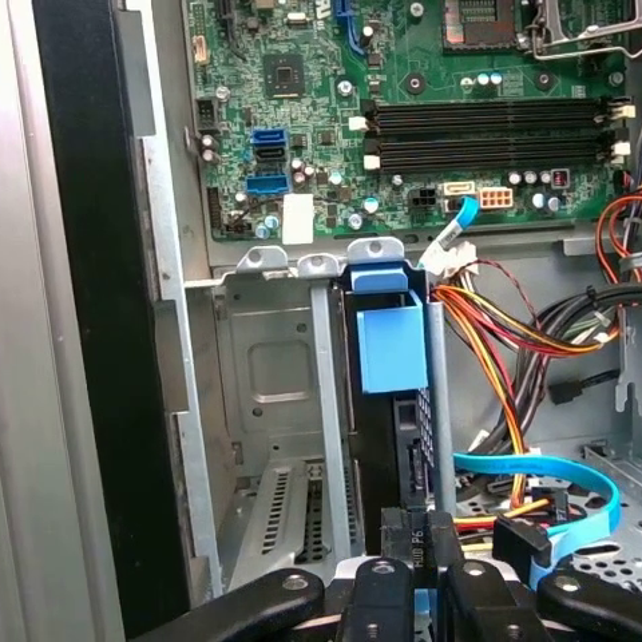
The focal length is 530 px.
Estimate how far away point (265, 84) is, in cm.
28.3
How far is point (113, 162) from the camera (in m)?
0.135
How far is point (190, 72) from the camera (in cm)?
27.9
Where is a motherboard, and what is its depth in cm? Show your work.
Location: (352, 119)
Edge pixels: (195, 122), (622, 122)
Span in the image = 622 - 195 = 427 px
Actual span ≈ 23.7 cm
Distance = focal length × actual span / span in the image = 530 × 23.7 / 427 = 29.4 cm
